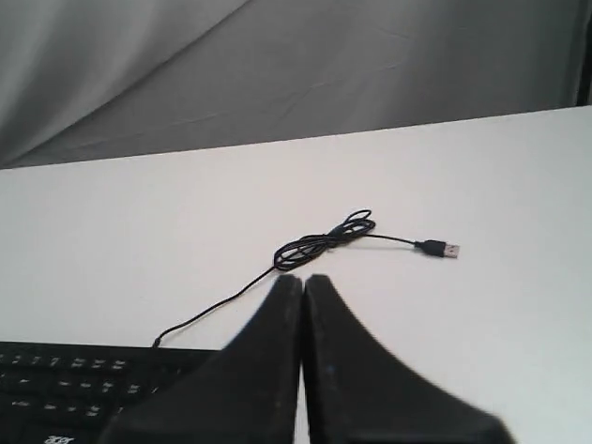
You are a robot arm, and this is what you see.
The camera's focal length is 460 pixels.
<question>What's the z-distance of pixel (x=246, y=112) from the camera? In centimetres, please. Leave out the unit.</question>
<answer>119.3</answer>
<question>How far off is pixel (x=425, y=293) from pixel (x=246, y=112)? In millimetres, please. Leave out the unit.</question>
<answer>886</answer>
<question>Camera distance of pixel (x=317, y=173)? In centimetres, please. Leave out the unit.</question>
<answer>61.2</answer>
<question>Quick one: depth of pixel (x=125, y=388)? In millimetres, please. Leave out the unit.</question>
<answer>362</answer>
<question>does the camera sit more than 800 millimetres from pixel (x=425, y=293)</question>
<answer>No.</answer>
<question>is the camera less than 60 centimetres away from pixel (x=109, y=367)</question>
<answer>Yes.</answer>
